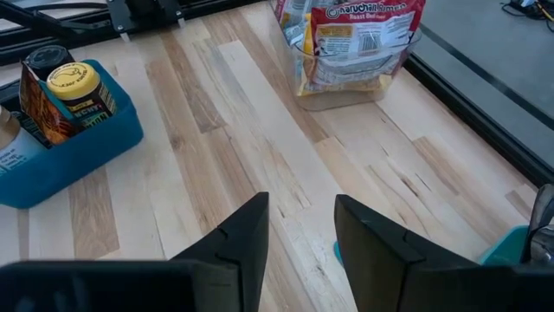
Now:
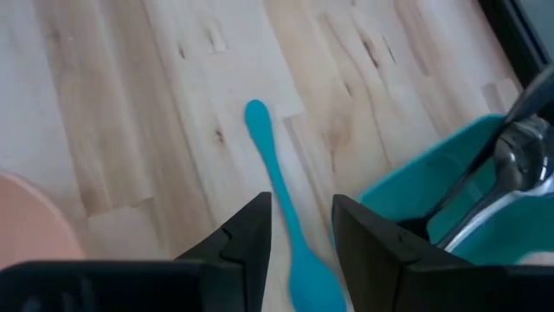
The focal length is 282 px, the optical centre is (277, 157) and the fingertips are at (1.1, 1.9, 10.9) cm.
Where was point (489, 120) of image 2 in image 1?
[521, 229]
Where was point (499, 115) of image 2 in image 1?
[526, 224]
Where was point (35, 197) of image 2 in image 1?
out of view
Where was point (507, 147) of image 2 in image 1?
[542, 248]
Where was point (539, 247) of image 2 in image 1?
out of view
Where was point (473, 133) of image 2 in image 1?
[513, 239]
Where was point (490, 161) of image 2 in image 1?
[534, 260]
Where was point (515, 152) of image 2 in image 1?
[549, 252]
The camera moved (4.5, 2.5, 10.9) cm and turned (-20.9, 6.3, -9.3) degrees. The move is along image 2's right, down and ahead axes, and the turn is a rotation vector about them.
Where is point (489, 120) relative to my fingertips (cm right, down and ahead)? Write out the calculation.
Same point in image 1: (521, 229)
Lens distortion: small, but the shift is too small to rely on once the turn is undone
Depth: about 19.1 cm
Right of the camera: about 14.6 cm
Down from the camera: about -2.5 cm
Offset = (right, down, depth) - fingertips = (14.6, -2.5, 19.1) - (1.1, 1.9, 10.9) = (13.5, -4.4, 8.2) cm
If I closed now, would that point be between the fingertips? no
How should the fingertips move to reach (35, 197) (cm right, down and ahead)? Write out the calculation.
Same point in image 1: out of view, so can't triangulate
Depth: about 12.1 cm
Right of the camera = (x - centre x) * depth / focal length = (35 - 277) * 12.1 / 282 = -10.4 cm
Down from the camera = (y - centre y) * depth / focal length = (197 - 157) * 12.1 / 282 = 1.7 cm
Offset = (right, down, depth) - fingertips = (-10.4, 1.7, 12.1) - (1.1, 1.9, 10.9) = (-11.5, -0.2, 1.2) cm
If I closed now, would that point be between the fingertips? no
